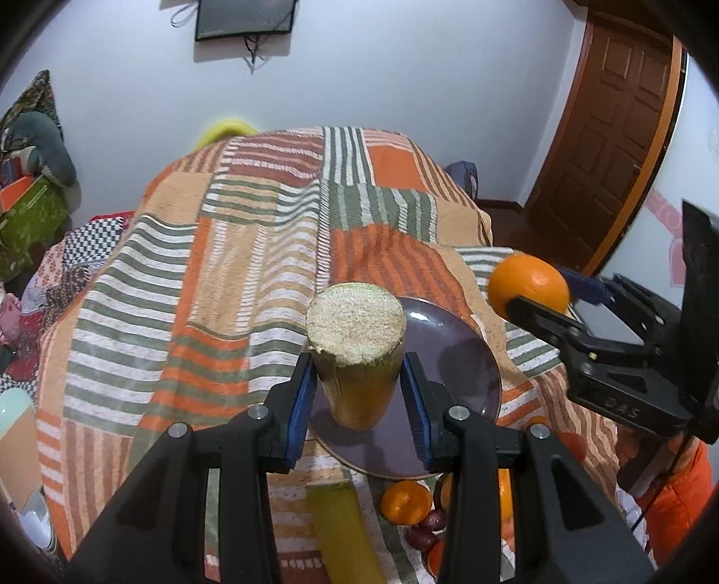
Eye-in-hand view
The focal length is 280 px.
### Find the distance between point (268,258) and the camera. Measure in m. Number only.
0.346

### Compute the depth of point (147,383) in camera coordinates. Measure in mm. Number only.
203

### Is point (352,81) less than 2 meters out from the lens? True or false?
true

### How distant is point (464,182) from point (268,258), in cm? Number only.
133.5

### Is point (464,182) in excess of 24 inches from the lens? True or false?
true

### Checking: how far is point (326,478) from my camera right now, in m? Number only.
0.177

